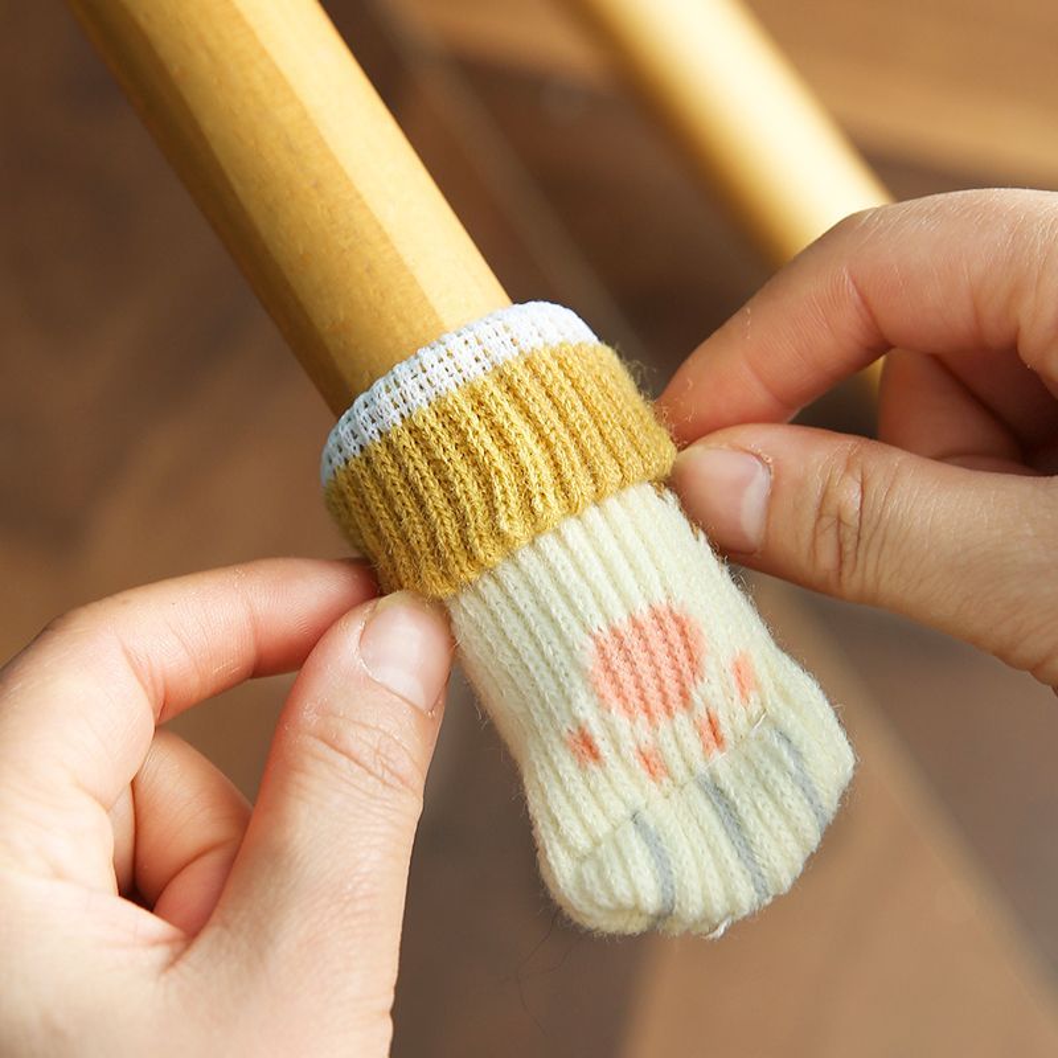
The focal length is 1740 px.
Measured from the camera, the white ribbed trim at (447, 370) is 0.211 metres away.
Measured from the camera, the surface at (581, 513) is 0.216 metres away.
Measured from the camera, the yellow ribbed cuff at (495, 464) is 0.212 metres away.
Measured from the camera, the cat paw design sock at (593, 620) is 0.214 metres away.
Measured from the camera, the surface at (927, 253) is 0.237 metres away.
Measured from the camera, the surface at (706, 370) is 0.256 metres away.
